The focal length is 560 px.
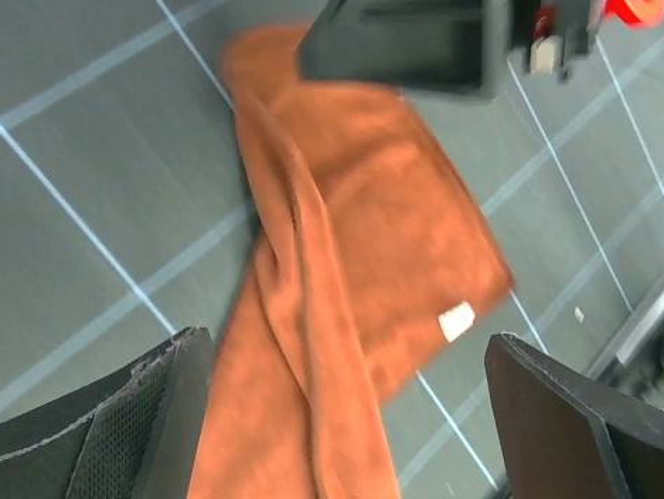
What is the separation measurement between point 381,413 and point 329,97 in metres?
0.215

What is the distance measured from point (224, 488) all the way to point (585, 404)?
29.1 centimetres

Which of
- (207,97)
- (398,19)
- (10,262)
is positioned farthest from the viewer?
(207,97)

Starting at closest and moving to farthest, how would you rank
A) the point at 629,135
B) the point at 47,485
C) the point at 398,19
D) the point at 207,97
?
the point at 47,485, the point at 398,19, the point at 207,97, the point at 629,135

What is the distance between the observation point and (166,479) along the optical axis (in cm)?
11.3

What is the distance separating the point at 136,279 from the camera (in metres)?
0.314

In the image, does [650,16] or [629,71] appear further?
[629,71]

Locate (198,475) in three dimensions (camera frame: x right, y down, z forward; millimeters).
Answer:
(-78, 133, 325)

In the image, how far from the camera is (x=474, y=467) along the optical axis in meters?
0.415

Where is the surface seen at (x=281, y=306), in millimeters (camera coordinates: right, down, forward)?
(-32, 36, 348)

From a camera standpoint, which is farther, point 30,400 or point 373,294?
point 373,294

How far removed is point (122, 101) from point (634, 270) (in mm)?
447

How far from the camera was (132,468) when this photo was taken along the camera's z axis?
0.096 m

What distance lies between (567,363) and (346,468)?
0.722 feet

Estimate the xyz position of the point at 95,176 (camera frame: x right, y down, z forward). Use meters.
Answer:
(-0.127, -0.039, 0.306)

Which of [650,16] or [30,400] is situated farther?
[650,16]

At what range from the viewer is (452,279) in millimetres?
401

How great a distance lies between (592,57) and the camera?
0.474 m

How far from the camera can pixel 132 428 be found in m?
0.097

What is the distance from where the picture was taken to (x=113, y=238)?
1.014 feet

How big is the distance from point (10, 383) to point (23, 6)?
0.192 meters

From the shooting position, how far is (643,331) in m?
0.493

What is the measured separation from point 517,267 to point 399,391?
0.462 feet
